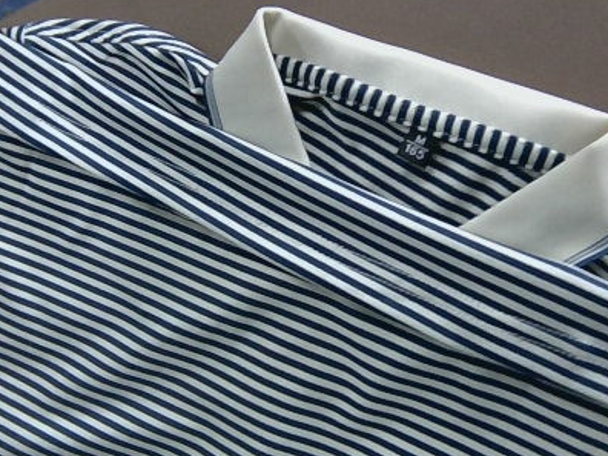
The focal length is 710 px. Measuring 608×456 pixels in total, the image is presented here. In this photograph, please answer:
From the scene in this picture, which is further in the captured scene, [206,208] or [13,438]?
[13,438]

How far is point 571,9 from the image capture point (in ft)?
0.938

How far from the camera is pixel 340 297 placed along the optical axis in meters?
0.284

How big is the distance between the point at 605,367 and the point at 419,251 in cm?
8.1

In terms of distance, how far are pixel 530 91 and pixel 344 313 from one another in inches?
4.54

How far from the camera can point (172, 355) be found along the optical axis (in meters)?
0.311

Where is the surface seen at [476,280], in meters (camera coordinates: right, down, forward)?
(0.066, 0.020, 0.268)

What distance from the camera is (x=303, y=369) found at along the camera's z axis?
291mm

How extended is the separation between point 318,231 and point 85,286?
113 mm

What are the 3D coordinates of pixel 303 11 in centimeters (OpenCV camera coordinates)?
(0.0, -9.8, 32.3)

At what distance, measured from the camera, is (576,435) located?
0.843ft

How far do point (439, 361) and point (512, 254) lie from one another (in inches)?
1.99

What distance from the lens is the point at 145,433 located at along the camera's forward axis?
316mm

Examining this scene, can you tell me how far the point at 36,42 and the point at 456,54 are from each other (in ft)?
0.643

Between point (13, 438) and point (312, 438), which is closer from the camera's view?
point (312, 438)

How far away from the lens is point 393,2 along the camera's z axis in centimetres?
31.0

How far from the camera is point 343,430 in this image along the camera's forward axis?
0.950 ft

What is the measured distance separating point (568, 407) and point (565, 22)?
15.5 cm

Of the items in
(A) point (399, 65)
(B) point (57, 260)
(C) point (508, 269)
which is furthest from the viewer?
(B) point (57, 260)

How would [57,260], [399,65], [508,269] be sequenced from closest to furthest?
1. [508,269]
2. [399,65]
3. [57,260]

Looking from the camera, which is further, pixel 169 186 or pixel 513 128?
pixel 169 186

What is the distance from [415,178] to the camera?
291 millimetres

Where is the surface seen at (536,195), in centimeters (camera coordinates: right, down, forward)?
(8.8, -1.2, 26.4)
